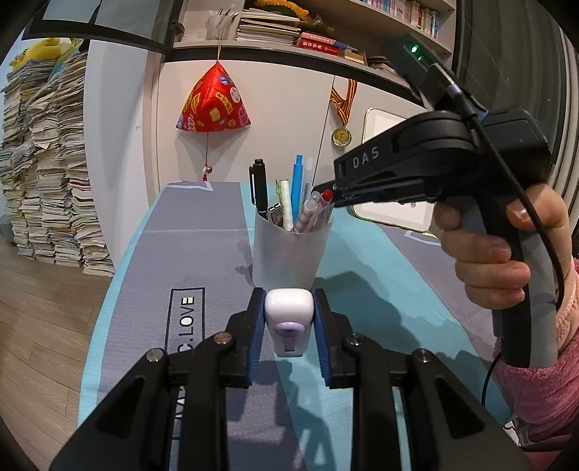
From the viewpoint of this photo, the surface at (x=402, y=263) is 0.34 meters away.
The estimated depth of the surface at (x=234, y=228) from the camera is 0.34 meters.
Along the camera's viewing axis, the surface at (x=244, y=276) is 0.26 meters out.
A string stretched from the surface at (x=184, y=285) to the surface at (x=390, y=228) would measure 0.38 meters.
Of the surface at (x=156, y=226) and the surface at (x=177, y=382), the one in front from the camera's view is the surface at (x=177, y=382).
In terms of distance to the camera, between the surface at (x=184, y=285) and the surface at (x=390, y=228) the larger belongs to the surface at (x=390, y=228).
